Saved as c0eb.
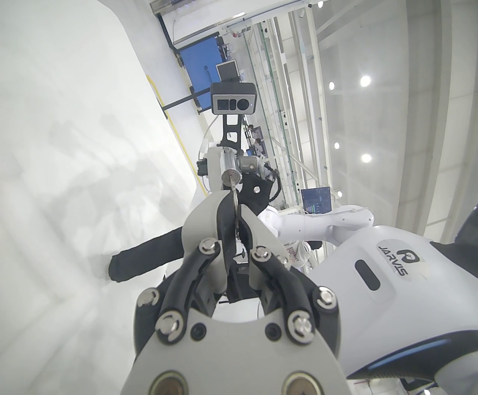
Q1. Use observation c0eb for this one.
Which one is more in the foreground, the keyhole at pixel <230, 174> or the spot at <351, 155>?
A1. The keyhole at pixel <230, 174>.

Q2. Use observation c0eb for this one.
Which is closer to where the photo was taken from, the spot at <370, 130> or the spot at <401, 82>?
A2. The spot at <401, 82>.

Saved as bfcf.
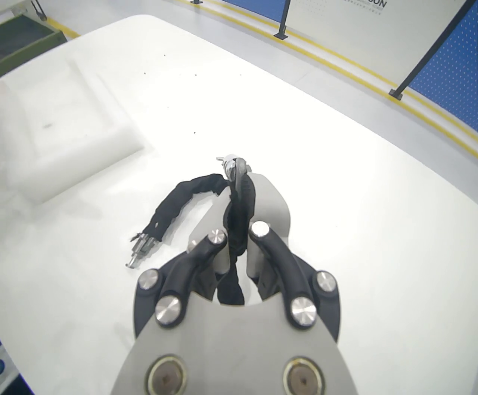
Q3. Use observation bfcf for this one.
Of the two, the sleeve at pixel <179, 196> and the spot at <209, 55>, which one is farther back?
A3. The spot at <209, 55>.

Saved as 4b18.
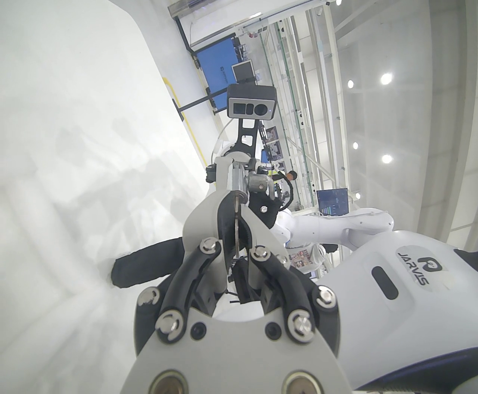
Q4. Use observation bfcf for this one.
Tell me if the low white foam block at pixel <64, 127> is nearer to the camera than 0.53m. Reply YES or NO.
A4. YES.

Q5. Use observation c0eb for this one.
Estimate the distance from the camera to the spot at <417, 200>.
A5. 2.98m.

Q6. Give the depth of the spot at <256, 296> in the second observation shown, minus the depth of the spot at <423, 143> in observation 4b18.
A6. -2.51m.

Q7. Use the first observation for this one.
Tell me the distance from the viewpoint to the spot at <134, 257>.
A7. 0.24m.

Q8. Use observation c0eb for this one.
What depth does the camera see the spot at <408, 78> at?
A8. 2.41m.

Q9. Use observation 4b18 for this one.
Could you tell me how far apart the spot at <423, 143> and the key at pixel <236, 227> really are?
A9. 4.18m.

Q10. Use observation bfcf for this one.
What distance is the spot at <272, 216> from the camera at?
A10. 0.10m.

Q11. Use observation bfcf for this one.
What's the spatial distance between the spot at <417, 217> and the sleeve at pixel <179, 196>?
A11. 0.36m.

